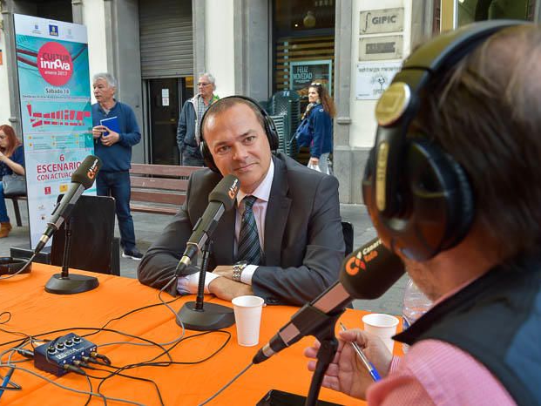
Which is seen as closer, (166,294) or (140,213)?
(166,294)

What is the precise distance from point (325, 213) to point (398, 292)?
2.19m

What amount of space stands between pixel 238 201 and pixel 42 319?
0.95 m

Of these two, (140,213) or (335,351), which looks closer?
(335,351)

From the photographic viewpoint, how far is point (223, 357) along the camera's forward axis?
4.93 feet

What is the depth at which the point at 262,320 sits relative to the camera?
1793 mm

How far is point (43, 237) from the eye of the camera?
1878mm

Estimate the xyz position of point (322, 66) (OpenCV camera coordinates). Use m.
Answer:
(0.91, -2.37, 8.78)

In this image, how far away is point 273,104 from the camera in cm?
877

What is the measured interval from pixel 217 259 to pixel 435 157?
5.99 ft

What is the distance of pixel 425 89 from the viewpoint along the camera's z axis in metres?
0.58

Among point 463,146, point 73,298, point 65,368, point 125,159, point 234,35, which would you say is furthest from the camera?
point 234,35

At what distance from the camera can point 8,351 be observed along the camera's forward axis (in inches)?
60.2

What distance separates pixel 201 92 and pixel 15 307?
16.2 feet

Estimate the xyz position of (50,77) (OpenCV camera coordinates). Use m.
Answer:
(-2.14, -1.22, 4.87)

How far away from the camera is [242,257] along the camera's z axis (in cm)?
229

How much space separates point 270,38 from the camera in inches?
352

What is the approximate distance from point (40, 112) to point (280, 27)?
17.5 ft

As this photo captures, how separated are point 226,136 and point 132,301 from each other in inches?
31.7

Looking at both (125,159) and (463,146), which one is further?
(125,159)

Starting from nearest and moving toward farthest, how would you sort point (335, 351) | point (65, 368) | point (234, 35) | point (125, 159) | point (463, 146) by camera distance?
point (463, 146) < point (335, 351) < point (65, 368) < point (125, 159) < point (234, 35)

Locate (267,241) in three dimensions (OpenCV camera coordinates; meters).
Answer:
(-0.01, 0.17, 2.23)

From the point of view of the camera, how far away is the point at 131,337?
165 cm
